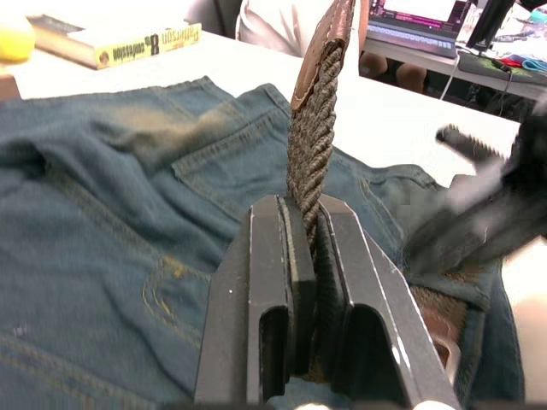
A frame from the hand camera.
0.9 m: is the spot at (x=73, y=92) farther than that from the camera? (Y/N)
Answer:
N
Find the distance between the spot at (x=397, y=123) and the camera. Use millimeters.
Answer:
Maybe 493 mm.
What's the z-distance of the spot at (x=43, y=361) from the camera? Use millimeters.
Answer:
Maybe 166 mm.
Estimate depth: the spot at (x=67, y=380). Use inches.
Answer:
It's 6.3 in away.
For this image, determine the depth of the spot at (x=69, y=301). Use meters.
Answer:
It's 0.194 m away.
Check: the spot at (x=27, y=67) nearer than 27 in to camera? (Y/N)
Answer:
Y
